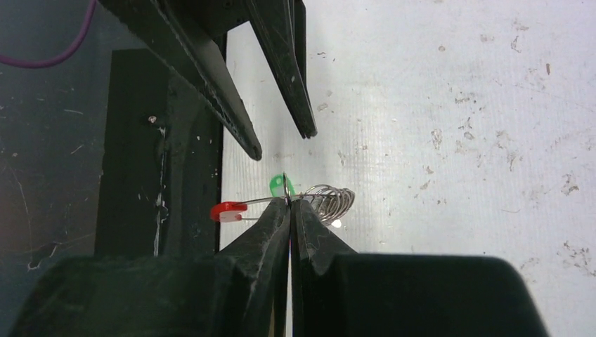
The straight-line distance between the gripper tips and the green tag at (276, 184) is 0.17 m.
